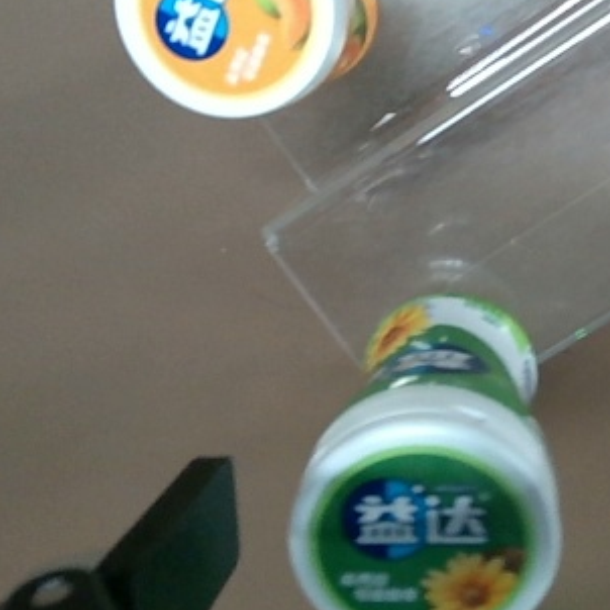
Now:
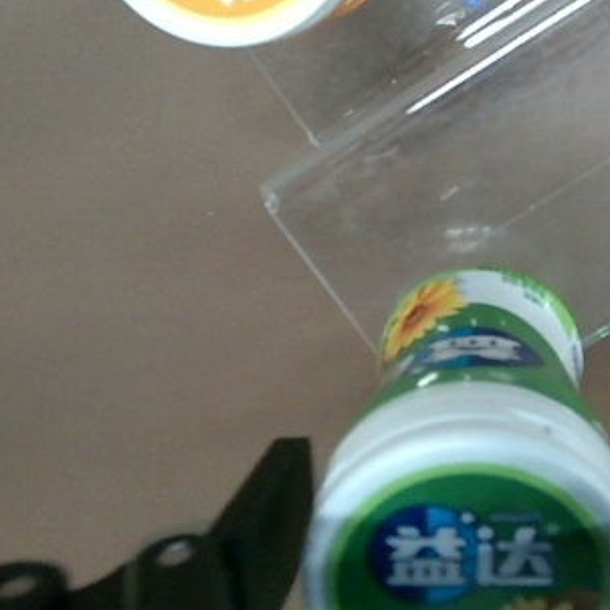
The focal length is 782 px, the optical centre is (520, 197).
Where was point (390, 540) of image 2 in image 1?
[358, 507]
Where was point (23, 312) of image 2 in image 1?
[54, 341]
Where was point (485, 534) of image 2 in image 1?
[432, 502]
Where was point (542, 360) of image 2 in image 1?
[489, 370]
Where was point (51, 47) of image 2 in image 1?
[82, 104]
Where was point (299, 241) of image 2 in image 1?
[296, 274]
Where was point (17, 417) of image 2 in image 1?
[47, 437]
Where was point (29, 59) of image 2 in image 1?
[62, 115]
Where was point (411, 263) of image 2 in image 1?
[389, 292]
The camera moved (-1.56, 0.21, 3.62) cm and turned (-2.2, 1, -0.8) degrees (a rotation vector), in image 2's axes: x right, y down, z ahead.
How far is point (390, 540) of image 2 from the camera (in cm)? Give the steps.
Match in image 1: (358, 507)
Lens distortion: small
Without the rotation = (358, 507) rotated by (2.2, -1, 0.8) degrees = (342, 472)
Shift in y = 472 − 540 = -68 px
Pixels from centre = 472 − 197 = 275 px
Depth = (focal length × move down − pixels from centre × move ahead) / shift = (782 × 0.21 − 275 × 3.62) / (-68) = (164.22 − 995.5) / (-68) = -831.28 / (-68) = 12.2 cm
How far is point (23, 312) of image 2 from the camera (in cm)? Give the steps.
Match in image 1: (54, 341)
Lens distortion: too large to triangulate
Depth ≈ 35.7 cm
